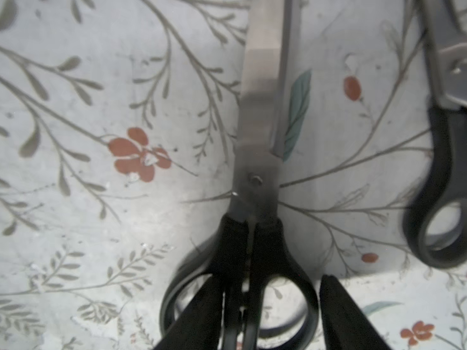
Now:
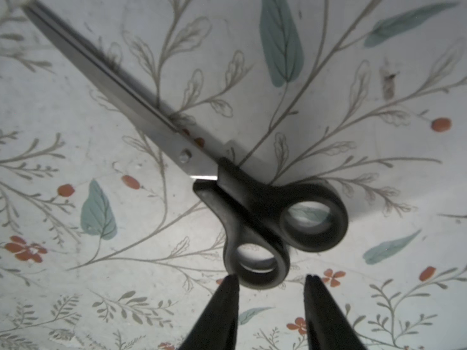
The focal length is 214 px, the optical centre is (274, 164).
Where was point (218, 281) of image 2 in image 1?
[364, 257]
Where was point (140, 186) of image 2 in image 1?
[360, 97]
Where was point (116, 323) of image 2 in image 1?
hidden
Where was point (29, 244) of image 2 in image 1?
[151, 147]
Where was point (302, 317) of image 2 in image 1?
[421, 322]
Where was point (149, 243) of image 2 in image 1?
[318, 184]
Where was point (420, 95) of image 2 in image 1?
out of view
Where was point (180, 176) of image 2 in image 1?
[413, 97]
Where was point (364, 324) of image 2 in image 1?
out of view
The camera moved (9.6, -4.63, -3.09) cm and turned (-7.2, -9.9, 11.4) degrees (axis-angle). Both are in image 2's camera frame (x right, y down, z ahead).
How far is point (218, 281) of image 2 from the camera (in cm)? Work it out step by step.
In image 1: (364, 257)
Lens distortion: small, but non-square pixels can throw off triangulation
Depth ≈ 12.4 cm
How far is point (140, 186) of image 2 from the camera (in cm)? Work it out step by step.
In image 1: (360, 97)
Lens distortion: small
With the camera's turn undone = (360, 97) rotated by (7.2, 9.9, -11.4) degrees = (392, 36)
Parallax in x = 392 − 140 = 252 px
Pixels from centre = 392 − 274 = 118 px
Depth = (focal length × move right − pixels from centre × move ahead) ÷ parallax = (214 × 9.6 − 118 × (-3.09)) ÷ 252 = (2054.4 − (-364.62)) ÷ 252 = 2419.02 ÷ 252 = 9.6 cm
